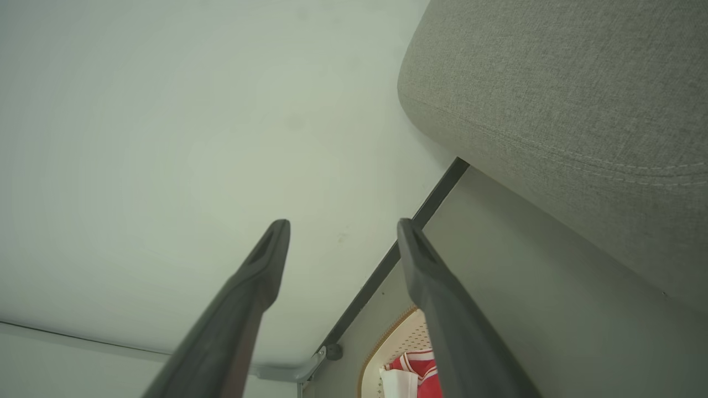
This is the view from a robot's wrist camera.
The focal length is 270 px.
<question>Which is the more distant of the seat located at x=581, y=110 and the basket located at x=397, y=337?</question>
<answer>The basket</answer>
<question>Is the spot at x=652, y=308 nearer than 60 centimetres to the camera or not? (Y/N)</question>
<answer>Y</answer>
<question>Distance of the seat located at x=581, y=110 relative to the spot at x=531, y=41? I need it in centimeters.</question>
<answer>About 8.2 centimetres</answer>
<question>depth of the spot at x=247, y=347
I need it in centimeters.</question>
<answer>About 7.3 centimetres</answer>
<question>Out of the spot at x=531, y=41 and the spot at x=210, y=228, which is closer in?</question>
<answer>The spot at x=531, y=41</answer>
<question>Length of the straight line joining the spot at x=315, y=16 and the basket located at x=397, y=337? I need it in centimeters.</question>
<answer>About 64.4 centimetres</answer>
